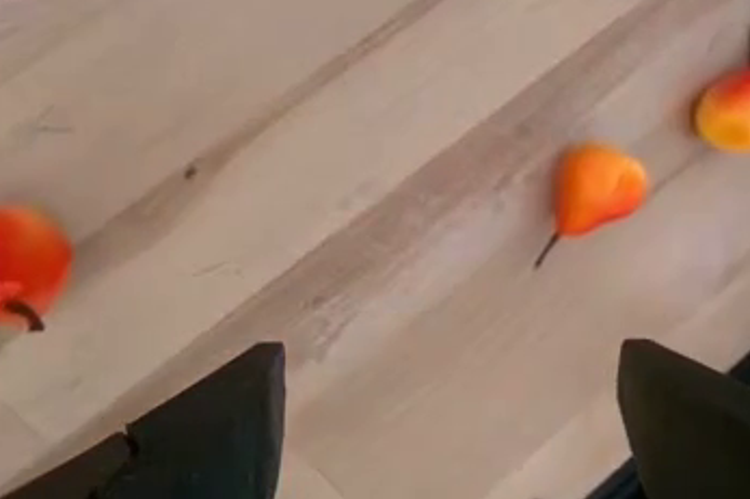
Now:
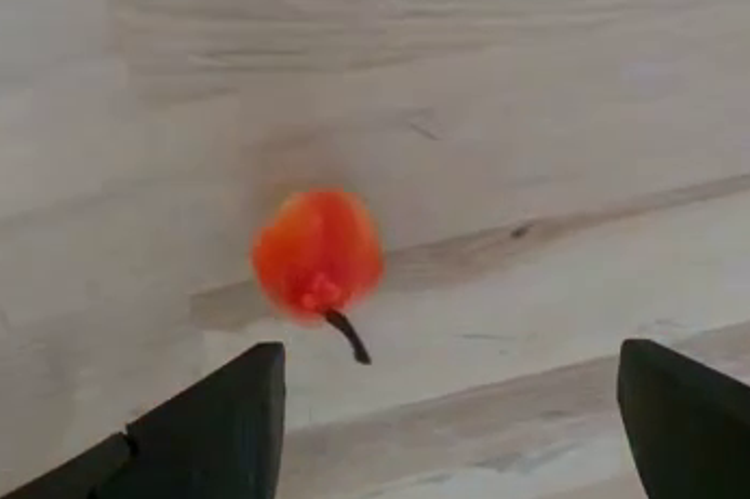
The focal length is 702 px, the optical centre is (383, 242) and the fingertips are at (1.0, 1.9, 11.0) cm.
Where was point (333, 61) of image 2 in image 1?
out of view
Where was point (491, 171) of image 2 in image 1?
[134, 135]
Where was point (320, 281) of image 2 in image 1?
out of view
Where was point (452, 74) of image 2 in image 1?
[50, 74]
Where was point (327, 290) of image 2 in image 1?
[5, 289]
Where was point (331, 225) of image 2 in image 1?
out of view
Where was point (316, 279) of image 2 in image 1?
out of view
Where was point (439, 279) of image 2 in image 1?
[146, 239]
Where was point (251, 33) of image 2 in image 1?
out of view
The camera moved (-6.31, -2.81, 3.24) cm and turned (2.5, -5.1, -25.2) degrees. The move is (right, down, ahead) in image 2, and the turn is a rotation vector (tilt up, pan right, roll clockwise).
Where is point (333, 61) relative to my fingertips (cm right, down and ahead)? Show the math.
In image 1: out of view, so can't triangulate
Depth by eye ≈ 15.8 cm
Right of the camera = (x - centre x) × depth / focal length = (333 - 383) × 15.8 / 702 = -1.1 cm
Down from the camera = (y - centre y) × depth / focal length = (61 - 242) × 15.8 / 702 = -4.1 cm
From the fingertips = (right, down, depth) - fingertips = (-1.1, -4.1, 15.8) - (1.0, 1.9, 11.0) = (-2.1, -6.0, 4.8) cm
If I closed now, would that point be between the fingertips? no
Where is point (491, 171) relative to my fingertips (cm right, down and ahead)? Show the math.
In image 1: (134, 135)
Lens distortion: small
Without the rotation = (134, 135) rotated by (-2.5, 5.1, 25.2) degrees = (262, 88)
Parallax in x = 262 - 491 = -229 px
Pixels from centre = 262 - 383 = -121 px
Depth = (focal length × move right - pixels from centre × move ahead) / parallax = (702 × (-6.31) - (-121) × 3.24) / (-229) = (-4429.62 - (-392.04)) / (-229) = -4037.58 / (-229) = 17.6 cm
Right of the camera = (x - centre x) × depth / focal length = (491 - 383) × 17.6 / 702 = 2.7 cm
Down from the camera = (y - centre y) × depth / focal length = (171 - 242) × 17.6 / 702 = -1.8 cm
From the fingertips = (right, down, depth) - fingertips = (2.7, -1.8, 17.6) - (1.0, 1.9, 11.0) = (1.7, -3.7, 6.6) cm
If I closed now, would that point be between the fingertips? no
